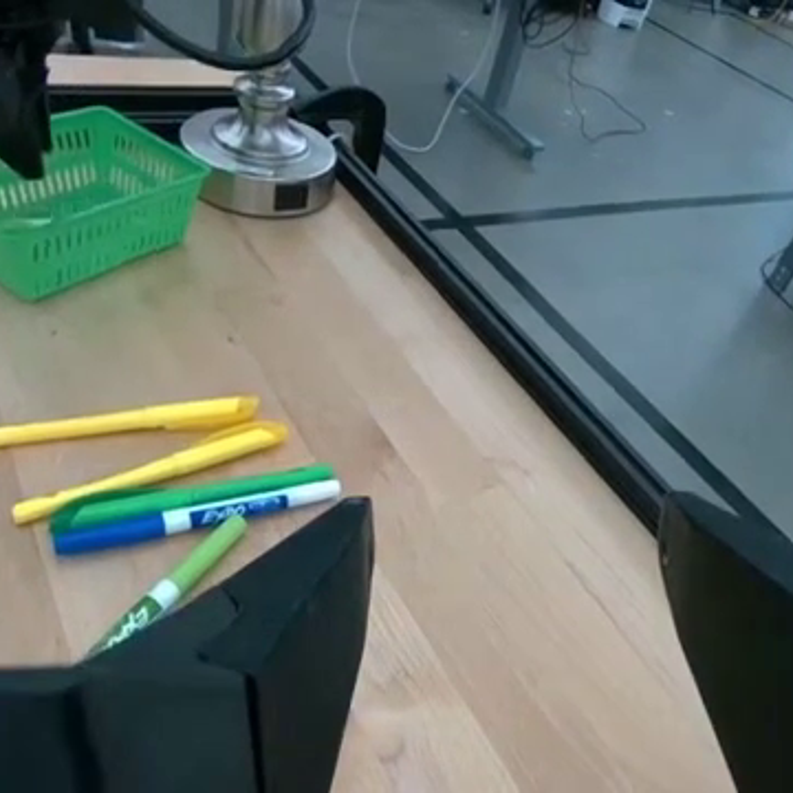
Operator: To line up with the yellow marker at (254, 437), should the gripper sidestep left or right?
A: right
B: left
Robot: B
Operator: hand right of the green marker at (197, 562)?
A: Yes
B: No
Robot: A
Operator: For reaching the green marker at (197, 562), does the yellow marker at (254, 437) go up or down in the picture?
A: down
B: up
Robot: A
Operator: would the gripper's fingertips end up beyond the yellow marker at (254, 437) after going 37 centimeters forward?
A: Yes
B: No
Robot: A
